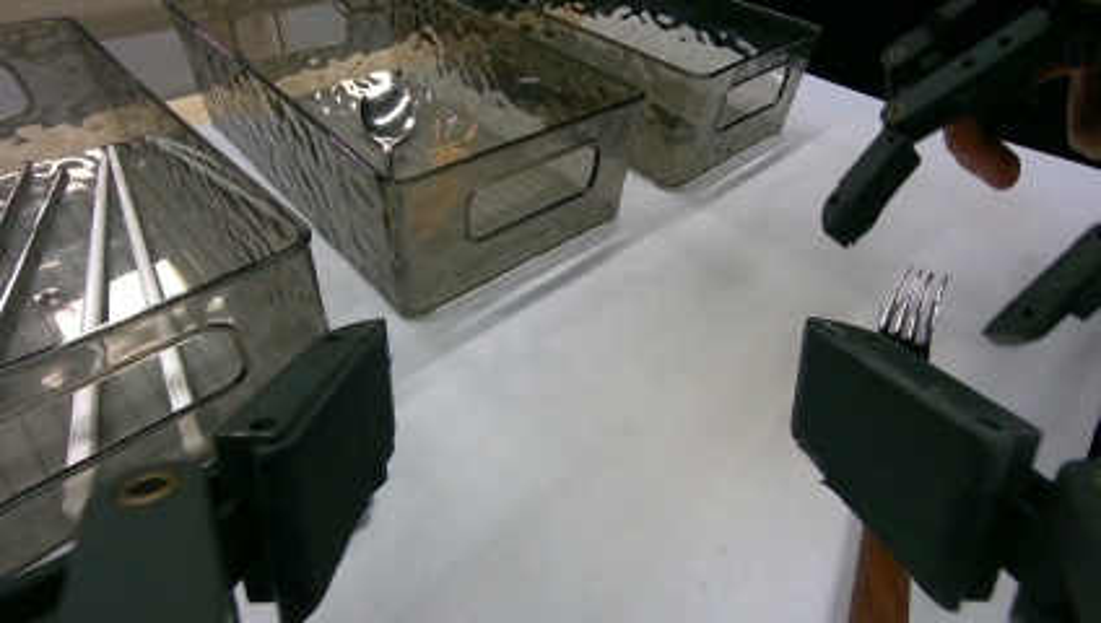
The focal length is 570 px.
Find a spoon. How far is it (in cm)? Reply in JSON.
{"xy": [388, 105], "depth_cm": 37.4}
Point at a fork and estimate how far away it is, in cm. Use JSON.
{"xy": [907, 320], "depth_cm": 29.4}
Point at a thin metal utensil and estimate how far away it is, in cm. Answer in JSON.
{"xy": [172, 369], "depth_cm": 22.5}
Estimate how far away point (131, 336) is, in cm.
15.9
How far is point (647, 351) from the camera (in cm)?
26.6
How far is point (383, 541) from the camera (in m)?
0.192
